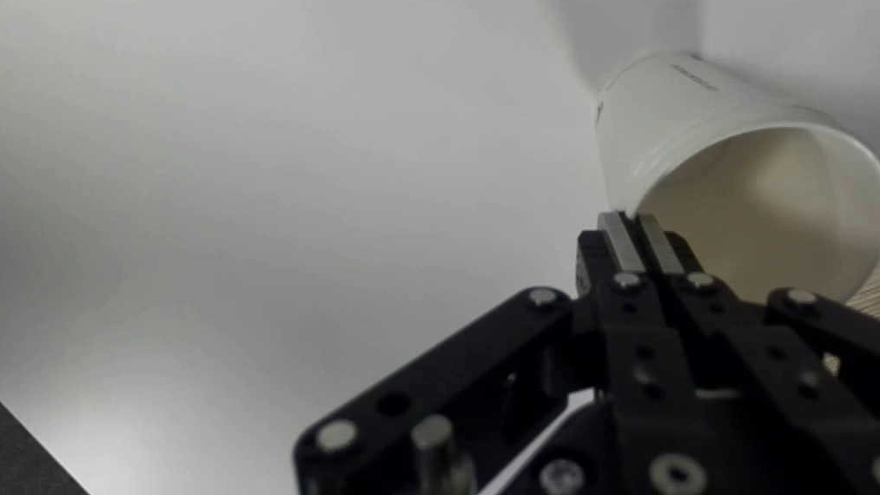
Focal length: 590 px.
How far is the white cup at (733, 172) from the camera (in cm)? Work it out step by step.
Actual span ≈ 12.9 cm
Edge pixels: (603, 83), (874, 269)
Apparent span = √((874 − 603)² + (269 − 83)²) = 329 px
Depth = focal length × actual span ÷ apparent span = 590 × 12.9 ÷ 329 = 23.1 cm
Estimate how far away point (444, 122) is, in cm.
27.3
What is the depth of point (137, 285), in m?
0.32
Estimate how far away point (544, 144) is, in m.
0.28
